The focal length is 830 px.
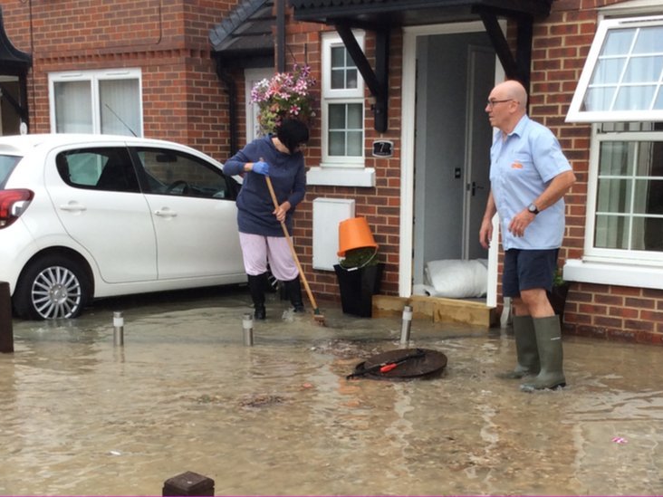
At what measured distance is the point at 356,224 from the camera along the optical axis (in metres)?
7.77

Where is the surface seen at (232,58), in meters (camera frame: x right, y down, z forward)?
(-1.24, -2.38, 10.47)

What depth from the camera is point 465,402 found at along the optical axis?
5116mm

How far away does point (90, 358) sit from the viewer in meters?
6.32

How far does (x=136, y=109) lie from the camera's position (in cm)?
1088

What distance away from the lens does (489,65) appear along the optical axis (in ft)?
29.3

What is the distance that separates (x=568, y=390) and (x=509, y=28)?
3.28 m

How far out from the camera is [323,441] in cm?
448

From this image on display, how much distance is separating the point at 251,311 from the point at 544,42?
3.64 metres

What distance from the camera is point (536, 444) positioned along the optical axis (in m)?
4.37

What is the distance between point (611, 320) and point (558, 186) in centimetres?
215

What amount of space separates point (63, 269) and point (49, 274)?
133 mm

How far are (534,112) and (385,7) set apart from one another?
4.96 ft

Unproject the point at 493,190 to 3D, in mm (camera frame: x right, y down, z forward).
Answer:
(1043, -374, 5333)

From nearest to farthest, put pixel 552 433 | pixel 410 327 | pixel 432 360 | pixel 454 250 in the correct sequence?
1. pixel 552 433
2. pixel 432 360
3. pixel 410 327
4. pixel 454 250

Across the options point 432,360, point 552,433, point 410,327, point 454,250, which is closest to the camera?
point 552,433

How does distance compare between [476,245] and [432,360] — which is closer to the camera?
[432,360]

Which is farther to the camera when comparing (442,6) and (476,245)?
(476,245)

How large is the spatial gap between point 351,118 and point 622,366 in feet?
12.2

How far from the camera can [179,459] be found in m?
4.24

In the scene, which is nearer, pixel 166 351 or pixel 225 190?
pixel 166 351

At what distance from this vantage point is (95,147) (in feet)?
26.0

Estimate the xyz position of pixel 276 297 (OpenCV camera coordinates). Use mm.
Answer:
(-580, 519, 8872)
